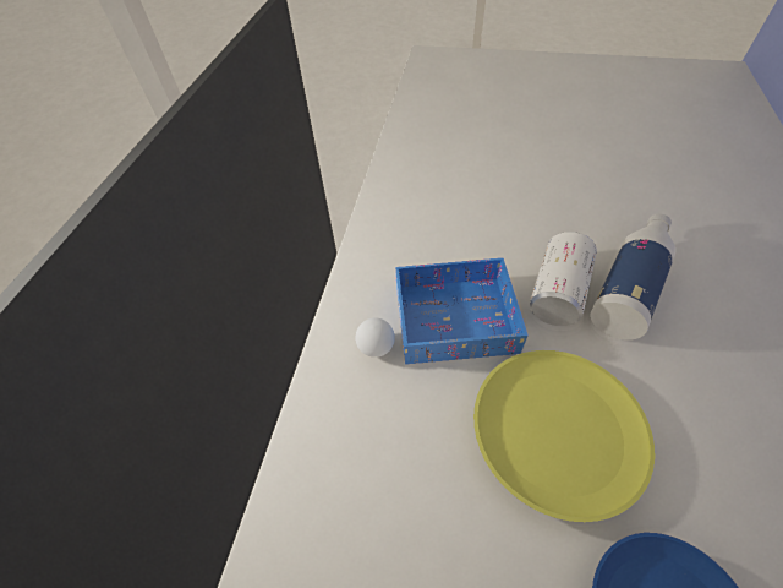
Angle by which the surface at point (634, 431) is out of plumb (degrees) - 66°
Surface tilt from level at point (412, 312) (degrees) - 0°
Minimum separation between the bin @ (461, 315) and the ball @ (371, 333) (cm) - 1.0 centimetres
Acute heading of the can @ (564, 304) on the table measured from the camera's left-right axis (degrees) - 66°
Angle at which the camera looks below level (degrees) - 53°
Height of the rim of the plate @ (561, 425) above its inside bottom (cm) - 1.3 centimetres
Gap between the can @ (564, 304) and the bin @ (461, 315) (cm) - 2.1 centimetres
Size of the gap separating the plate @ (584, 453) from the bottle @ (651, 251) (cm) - 6.1 centimetres
